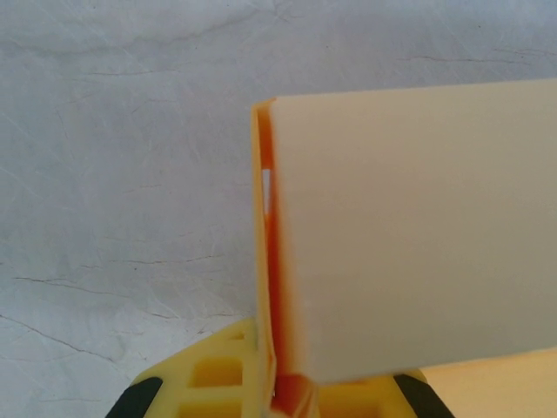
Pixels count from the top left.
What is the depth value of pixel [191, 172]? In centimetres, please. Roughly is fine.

16 cm

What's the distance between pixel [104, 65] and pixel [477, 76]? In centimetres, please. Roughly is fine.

19 cm

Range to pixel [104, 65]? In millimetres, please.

162 mm

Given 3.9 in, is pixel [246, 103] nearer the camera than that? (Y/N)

N

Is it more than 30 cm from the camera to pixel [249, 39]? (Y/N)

N

